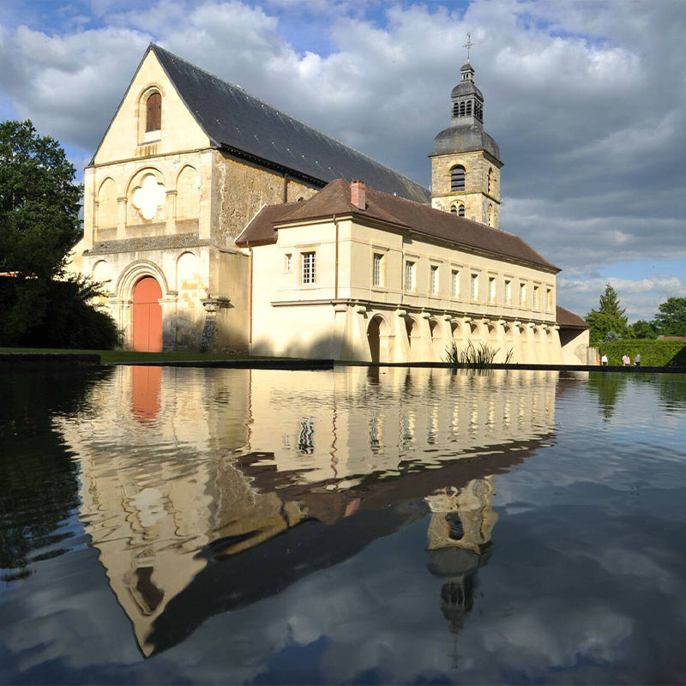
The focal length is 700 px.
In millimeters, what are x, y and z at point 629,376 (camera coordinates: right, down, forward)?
(8832, 1017, 21562)

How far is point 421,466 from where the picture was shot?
15.5ft

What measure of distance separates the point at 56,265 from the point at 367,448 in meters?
22.2

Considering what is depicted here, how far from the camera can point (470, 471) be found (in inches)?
180

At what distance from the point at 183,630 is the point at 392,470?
2.60 m

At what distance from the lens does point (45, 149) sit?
50.1 metres

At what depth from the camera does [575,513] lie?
3.54 meters

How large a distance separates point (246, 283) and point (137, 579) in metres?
36.2

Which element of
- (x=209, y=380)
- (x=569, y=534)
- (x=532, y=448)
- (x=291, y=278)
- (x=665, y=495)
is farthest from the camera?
(x=291, y=278)

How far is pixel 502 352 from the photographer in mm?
48031

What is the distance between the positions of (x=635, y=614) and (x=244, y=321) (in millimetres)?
36221

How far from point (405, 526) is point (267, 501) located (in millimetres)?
819

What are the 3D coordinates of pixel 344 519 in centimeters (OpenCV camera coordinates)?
(1, 84, 332)

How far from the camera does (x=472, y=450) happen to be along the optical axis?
549cm

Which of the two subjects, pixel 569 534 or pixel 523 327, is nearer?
pixel 569 534

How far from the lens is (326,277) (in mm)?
34438

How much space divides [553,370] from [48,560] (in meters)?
25.7

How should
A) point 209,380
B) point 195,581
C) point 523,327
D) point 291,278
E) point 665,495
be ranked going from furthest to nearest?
point 523,327
point 291,278
point 209,380
point 665,495
point 195,581

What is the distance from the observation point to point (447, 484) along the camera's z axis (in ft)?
13.5

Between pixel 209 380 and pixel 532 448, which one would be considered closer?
pixel 532 448

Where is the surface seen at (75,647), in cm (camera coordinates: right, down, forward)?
(-77, 87, 201)

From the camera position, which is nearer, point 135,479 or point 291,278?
point 135,479

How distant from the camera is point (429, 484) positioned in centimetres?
413
